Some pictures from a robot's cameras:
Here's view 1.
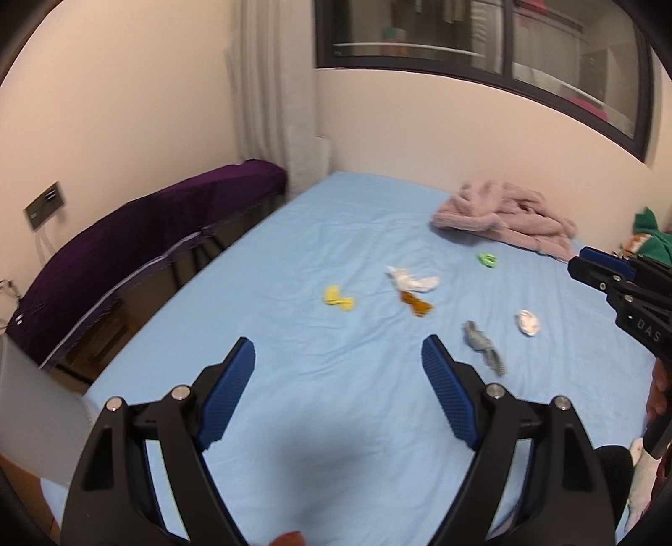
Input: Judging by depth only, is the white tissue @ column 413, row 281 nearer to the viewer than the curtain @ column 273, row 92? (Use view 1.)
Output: Yes.
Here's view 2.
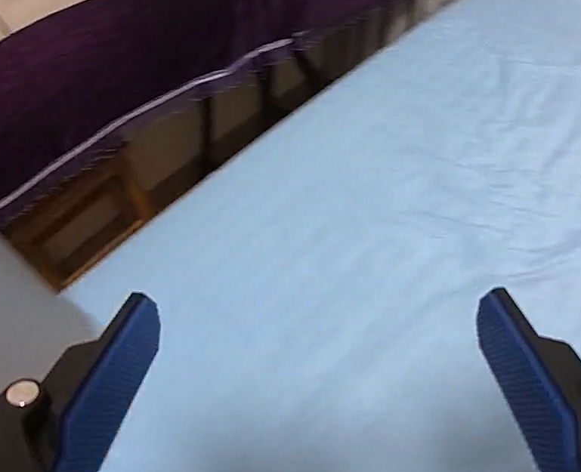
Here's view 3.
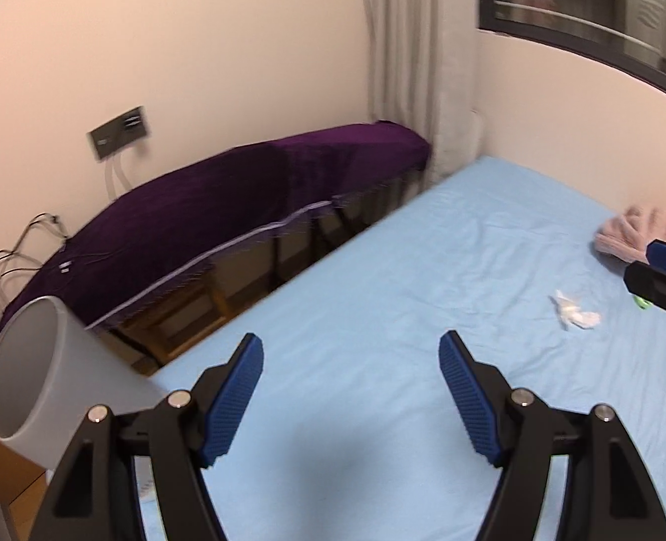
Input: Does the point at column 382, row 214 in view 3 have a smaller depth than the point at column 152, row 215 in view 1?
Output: No.
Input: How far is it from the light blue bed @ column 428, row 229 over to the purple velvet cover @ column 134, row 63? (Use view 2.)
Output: About 52.2 centimeters.
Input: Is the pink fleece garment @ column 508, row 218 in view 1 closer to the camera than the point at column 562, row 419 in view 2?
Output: No.
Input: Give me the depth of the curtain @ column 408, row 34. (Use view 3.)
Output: About 81.7 centimeters.
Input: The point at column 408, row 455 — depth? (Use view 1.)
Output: About 31.6 centimeters.
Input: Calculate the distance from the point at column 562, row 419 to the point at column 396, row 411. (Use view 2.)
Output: About 39.7 centimeters.
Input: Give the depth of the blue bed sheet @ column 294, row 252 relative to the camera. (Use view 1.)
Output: About 68.6 centimeters.
